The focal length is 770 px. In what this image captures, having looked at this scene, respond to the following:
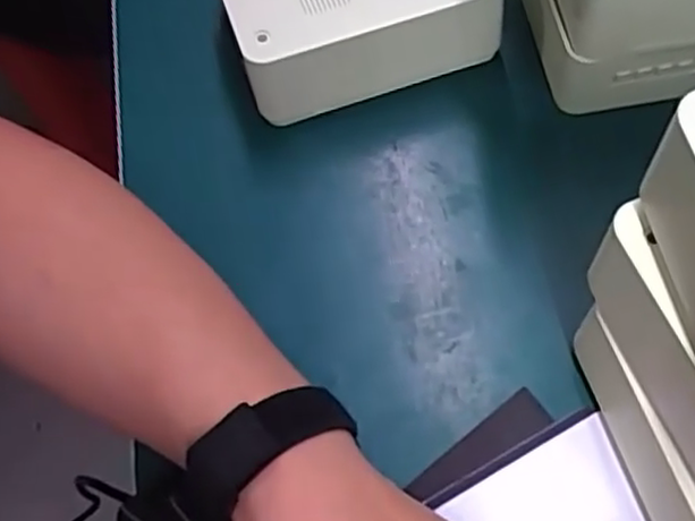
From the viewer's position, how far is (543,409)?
0.350 m

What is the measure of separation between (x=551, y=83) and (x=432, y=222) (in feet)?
0.369

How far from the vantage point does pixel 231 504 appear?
0.287m

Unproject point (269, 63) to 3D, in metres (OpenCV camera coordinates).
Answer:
(-0.037, -0.095, 0.374)

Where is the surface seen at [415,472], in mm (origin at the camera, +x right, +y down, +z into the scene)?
(31, 93, 345)

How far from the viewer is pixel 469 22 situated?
38.5 cm

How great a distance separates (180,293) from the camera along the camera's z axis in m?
0.326

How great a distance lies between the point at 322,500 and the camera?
280mm

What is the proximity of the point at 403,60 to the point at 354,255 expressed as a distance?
0.105 m

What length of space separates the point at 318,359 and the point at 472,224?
10.3 centimetres

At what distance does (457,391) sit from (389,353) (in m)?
0.036

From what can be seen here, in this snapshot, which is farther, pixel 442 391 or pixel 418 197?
pixel 418 197

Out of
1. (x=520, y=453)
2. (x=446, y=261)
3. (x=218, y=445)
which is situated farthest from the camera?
(x=446, y=261)

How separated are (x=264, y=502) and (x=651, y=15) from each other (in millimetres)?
266

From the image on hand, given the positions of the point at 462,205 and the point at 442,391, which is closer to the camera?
the point at 442,391

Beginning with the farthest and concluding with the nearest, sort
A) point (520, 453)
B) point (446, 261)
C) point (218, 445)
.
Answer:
point (446, 261) → point (520, 453) → point (218, 445)

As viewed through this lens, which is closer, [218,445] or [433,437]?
[218,445]

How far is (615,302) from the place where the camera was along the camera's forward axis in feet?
0.920

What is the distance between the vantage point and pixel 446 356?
363 mm

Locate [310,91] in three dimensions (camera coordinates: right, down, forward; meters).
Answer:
(-0.019, -0.087, 0.398)

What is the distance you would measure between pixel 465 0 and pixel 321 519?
0.822 ft

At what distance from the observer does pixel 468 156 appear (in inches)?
16.16

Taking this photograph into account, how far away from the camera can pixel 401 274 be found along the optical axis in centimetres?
38.0
